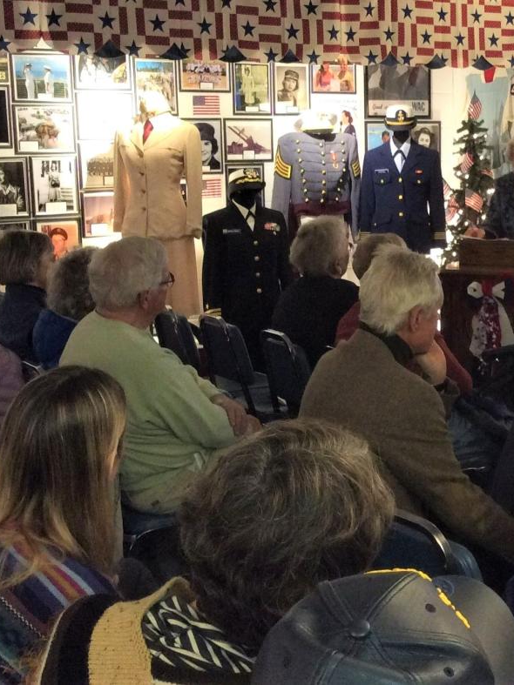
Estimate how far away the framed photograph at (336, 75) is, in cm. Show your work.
Edges: (311, 76), (356, 76)
Actual span: about 31.5 cm
Apparent span = 356 - 311 = 45 px
Focal length: about 1050 px
Depth = focal length * actual span / apparent span = 1050 * 31.5 / 45 = 735.0 cm
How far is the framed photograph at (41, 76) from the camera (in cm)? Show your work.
Edges: (11, 76), (72, 76)
Actual span: about 35.8 cm
Apparent span = 72 - 11 = 61 px
Depth = focal length * actual span / apparent span = 1050 * 35.8 / 61 = 616.2 cm
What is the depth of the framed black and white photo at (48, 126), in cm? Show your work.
Edges: (15, 128), (74, 128)
Actual span: about 35.0 cm
Apparent span = 74 - 15 = 59 px
Depth = focal length * actual span / apparent span = 1050 * 35.0 / 59 = 622.9 cm
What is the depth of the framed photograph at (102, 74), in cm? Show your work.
Edges: (74, 72), (130, 72)
Actual span: about 33.5 cm
Apparent span = 130 - 74 = 56 px
Depth = focal length * actual span / apparent span = 1050 * 33.5 / 56 = 628.1 cm
